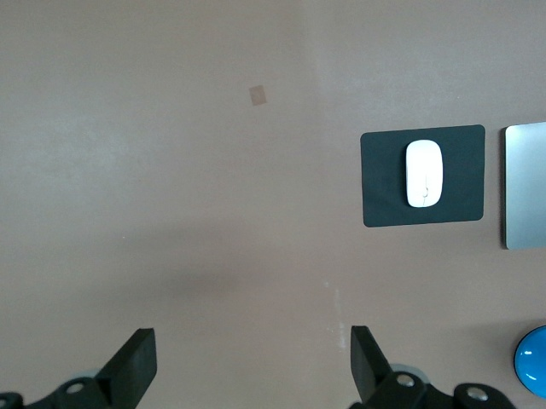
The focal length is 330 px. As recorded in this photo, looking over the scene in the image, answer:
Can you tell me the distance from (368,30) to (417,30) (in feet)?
0.254

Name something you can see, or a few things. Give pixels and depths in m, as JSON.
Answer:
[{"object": "mouse", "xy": [424, 173], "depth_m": 0.543}]

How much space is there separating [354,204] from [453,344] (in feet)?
1.075

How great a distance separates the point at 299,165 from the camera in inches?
22.28

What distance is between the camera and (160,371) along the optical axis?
636 mm

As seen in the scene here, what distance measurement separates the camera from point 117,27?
53.8 cm

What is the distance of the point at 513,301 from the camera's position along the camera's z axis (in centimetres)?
59.3

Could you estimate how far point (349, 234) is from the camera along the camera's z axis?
0.582 metres

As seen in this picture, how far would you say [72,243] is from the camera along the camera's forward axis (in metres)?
0.601

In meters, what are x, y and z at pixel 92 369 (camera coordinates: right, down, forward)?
(-0.358, 0.315, 0.640)

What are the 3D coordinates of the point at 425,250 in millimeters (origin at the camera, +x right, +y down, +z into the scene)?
(265, 76, 583)

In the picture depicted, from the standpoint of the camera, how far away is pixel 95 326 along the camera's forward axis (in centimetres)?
62.6

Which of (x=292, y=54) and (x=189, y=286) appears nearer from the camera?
(x=292, y=54)

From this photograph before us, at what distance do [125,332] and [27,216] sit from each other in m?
0.279

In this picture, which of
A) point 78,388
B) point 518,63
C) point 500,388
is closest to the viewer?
point 78,388

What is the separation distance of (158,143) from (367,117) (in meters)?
0.357

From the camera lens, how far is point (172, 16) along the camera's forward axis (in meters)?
0.532

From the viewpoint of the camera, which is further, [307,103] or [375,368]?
[307,103]
